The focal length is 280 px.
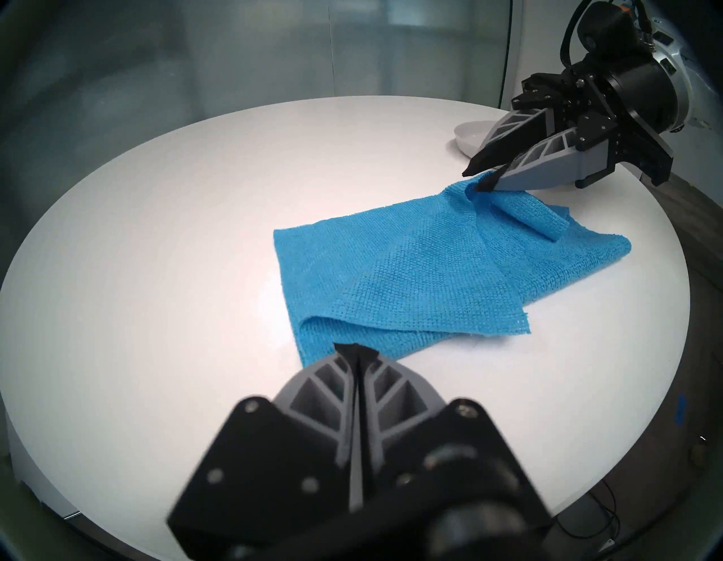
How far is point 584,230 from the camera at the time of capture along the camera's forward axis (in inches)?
7.61

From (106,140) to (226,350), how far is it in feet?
2.700

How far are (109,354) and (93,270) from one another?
106mm

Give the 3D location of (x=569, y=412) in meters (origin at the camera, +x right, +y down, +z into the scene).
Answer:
(0.088, 0.056, 0.101)

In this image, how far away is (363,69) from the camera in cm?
93.5

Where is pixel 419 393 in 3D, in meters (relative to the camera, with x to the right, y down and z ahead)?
(0.018, 0.035, 0.082)

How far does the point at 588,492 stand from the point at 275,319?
16.1 cm

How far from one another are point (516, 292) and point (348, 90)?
42.13 inches

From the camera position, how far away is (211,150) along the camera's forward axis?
1.307 feet

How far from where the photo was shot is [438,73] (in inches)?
46.36

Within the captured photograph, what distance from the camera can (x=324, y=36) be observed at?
0.779m

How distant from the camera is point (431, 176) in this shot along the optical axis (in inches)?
11.02

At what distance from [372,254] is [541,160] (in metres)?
0.124

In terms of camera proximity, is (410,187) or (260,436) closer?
(260,436)

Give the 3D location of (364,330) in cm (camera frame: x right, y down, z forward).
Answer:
(0.2, 2.6, 13.7)

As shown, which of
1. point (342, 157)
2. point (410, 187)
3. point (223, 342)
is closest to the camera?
point (223, 342)

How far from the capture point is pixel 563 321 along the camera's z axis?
0.447ft

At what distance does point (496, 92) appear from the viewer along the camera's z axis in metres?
1.546

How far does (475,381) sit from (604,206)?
0.809 ft

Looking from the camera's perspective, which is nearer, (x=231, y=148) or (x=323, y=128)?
(x=231, y=148)

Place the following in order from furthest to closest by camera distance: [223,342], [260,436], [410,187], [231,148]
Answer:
[231,148] → [410,187] → [223,342] → [260,436]

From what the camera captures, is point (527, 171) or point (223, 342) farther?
point (527, 171)

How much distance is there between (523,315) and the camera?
126 millimetres
